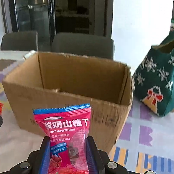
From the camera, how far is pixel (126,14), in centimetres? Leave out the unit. 113.8
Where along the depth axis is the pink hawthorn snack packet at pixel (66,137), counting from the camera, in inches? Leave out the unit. 4.3
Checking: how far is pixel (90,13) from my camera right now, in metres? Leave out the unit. 1.482
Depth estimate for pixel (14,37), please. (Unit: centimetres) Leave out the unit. 89.0
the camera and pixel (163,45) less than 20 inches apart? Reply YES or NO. YES
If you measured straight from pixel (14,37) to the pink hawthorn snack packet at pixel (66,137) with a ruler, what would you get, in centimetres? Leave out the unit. 105.2
